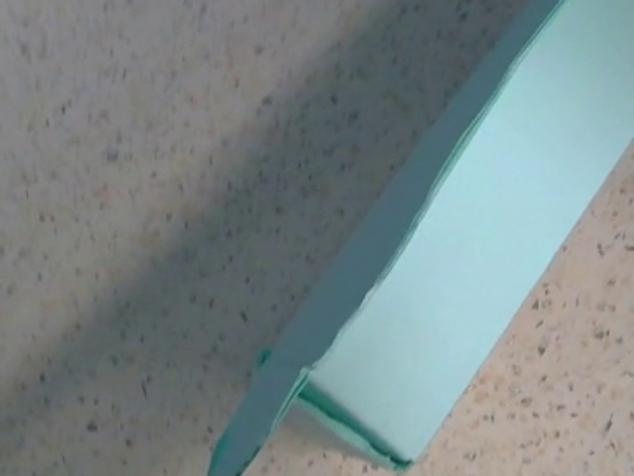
Give me the depth of the spot at pixel (601, 277). (in meters) Roughly is fine.
Answer: approximately 0.26 metres
Distance from the box at pixel (503, 216) to the spot at pixel (259, 84)? (in meters) Roughly is fine.
Answer: approximately 0.16 metres
Quick one: the spot at pixel (152, 259) nearer the lens than the box at pixel (503, 216)? Answer yes or no.
Answer: no
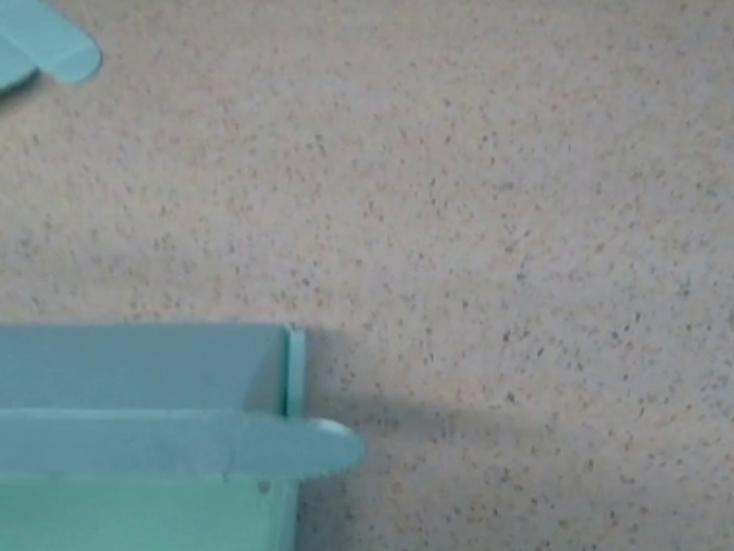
Give me the depth of the bench at pixel (551, 164). (in meters) Roughly is fine.
Answer: approximately 0.42 metres
Distance from the bench at pixel (551, 164) to the spot at pixel (228, 407)? (in meters) Roughly is fine.
Answer: approximately 0.27 metres
Quick one: the spot at pixel (228, 407) nearer the lens than the spot at pixel (638, 484)? Answer yes or no.
Answer: yes
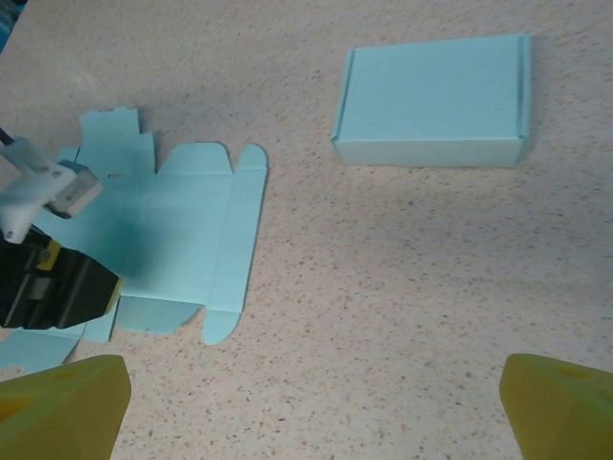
Give me the depth of the paper box at pixel (187, 225). (in meters) Roughly is fine.
Answer: approximately 0.40 metres
Distance from the table at pixel (402, 298) to the paper box at pixel (187, 225)? (in meters) Roughly is fine.
Answer: approximately 0.23 metres
Quick one: the spot at pixel (397, 332) nearer the lens than the spot at pixel (214, 277)? Answer yes or no.
Answer: yes
